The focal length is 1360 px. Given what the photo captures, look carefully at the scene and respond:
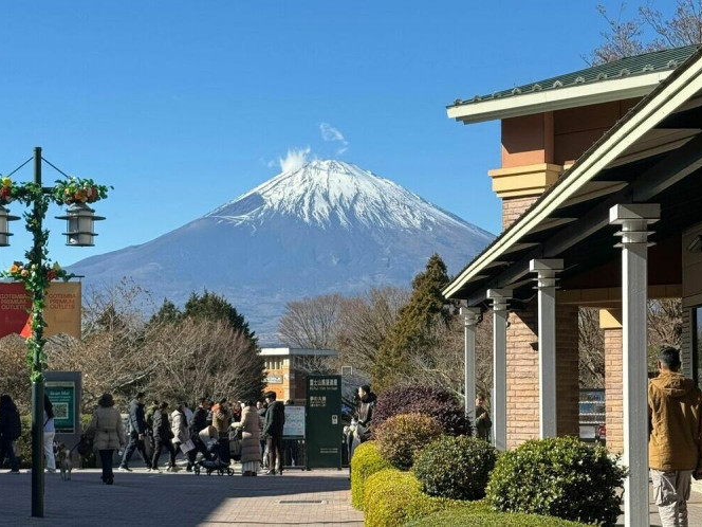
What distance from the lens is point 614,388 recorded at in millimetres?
26781

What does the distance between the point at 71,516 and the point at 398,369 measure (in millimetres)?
54163

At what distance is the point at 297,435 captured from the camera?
34.5 m

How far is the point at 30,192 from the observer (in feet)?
60.6

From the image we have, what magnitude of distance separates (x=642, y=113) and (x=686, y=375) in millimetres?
12804

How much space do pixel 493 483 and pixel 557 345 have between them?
12.8 meters

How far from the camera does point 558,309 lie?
2309 cm

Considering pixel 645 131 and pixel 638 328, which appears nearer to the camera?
pixel 645 131

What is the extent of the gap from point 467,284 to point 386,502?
8.56 metres

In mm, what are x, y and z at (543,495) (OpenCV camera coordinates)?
(1429, 1719, 10056)

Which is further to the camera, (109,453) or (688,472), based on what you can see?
(109,453)

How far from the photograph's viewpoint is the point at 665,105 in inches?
320

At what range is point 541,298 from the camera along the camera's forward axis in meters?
14.5

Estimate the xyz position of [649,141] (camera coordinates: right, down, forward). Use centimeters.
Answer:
(202, -82, 917)

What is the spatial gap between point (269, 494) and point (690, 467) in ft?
42.5

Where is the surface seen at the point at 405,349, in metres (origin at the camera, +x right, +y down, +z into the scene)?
(3.01, 4.77, 75.04)

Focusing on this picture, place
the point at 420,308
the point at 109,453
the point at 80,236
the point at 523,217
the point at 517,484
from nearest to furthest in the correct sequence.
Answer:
the point at 517,484 < the point at 523,217 < the point at 80,236 < the point at 109,453 < the point at 420,308

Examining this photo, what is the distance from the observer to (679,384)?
11.3 meters

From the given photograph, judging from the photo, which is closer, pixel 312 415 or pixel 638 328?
pixel 638 328

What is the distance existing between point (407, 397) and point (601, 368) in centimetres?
2663

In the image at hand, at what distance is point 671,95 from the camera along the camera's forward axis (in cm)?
798

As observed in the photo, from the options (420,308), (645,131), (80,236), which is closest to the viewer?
(645,131)

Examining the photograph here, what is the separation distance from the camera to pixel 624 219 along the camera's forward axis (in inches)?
417
